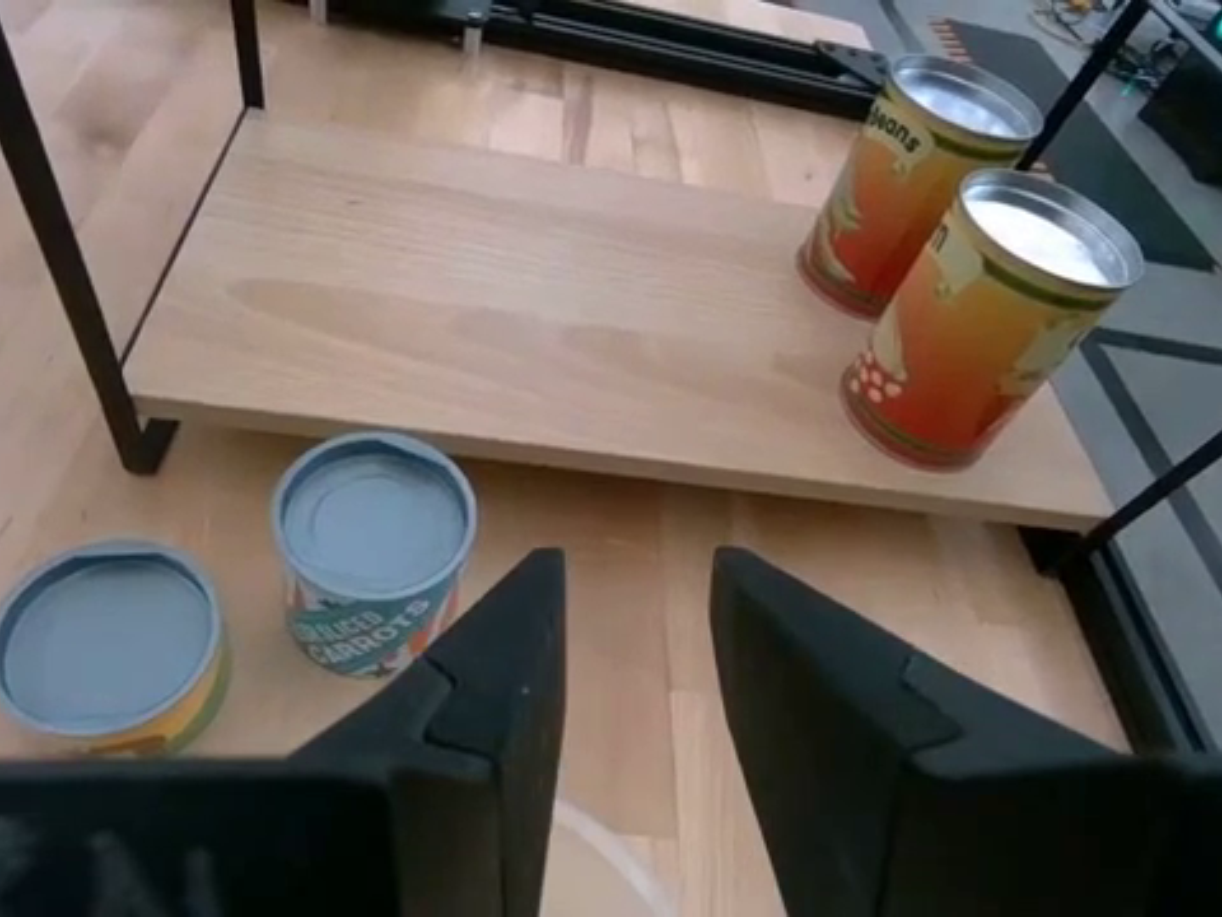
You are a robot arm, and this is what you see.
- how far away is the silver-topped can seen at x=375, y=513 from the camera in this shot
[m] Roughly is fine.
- That's 0.27 m.
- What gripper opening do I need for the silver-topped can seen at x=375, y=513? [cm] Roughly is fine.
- Roughly 6 cm.
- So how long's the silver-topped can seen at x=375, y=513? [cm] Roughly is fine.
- Roughly 8 cm at its longest.
